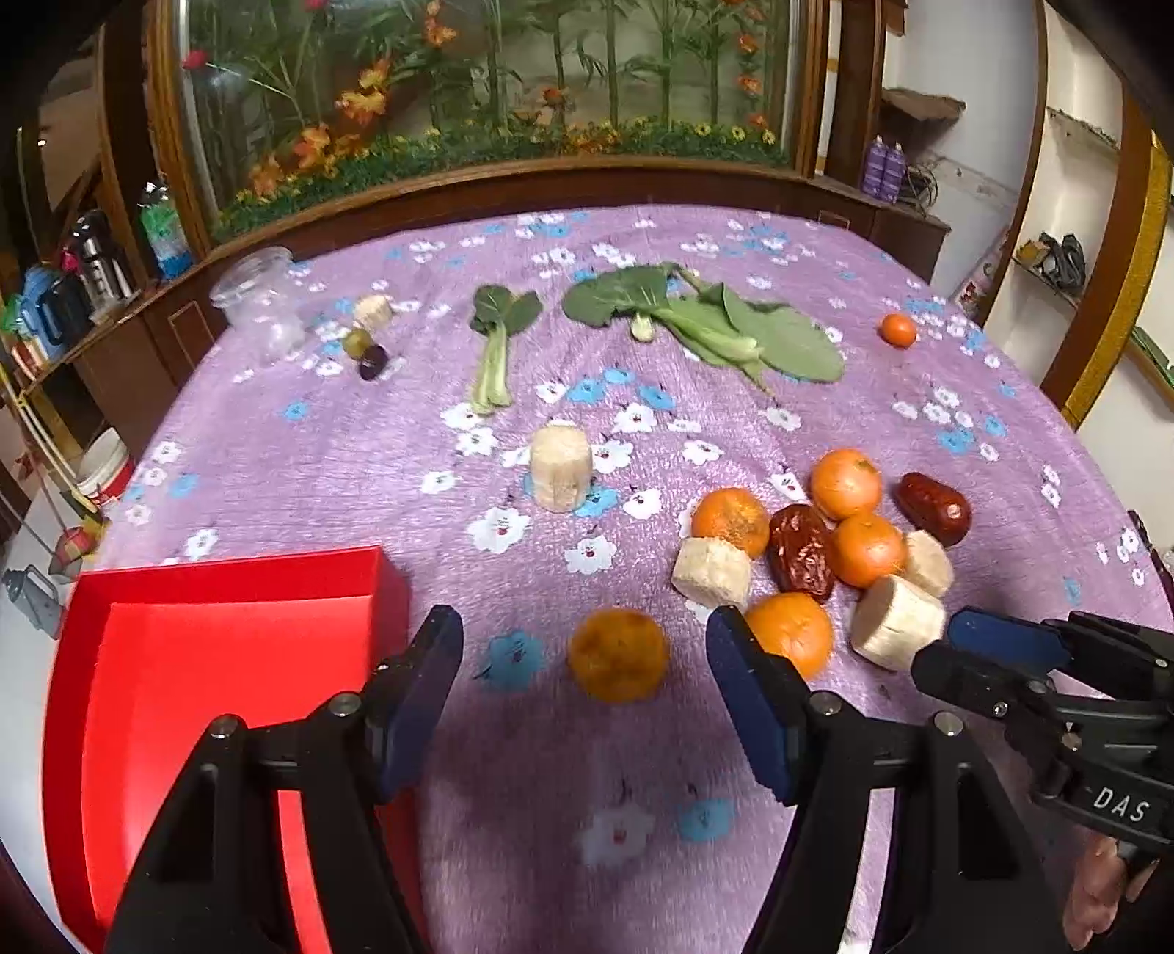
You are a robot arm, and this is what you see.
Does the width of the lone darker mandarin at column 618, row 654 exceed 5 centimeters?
no
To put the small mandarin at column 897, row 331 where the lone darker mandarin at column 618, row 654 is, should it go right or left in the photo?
left
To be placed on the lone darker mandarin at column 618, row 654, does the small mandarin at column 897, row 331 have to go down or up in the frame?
down
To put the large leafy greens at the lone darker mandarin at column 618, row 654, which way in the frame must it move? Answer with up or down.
down
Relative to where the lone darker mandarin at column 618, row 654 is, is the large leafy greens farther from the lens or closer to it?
farther
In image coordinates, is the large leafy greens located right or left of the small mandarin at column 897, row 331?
left
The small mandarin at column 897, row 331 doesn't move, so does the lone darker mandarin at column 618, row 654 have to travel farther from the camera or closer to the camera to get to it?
farther
